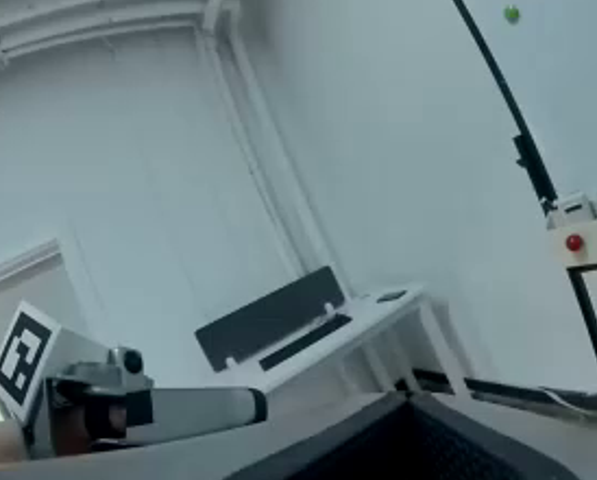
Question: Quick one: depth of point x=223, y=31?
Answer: It's about 217.9 centimeters away.

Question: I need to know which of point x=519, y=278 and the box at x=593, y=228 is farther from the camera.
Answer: It would be point x=519, y=278.

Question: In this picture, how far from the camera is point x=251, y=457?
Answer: Approximately 7.4 centimeters.

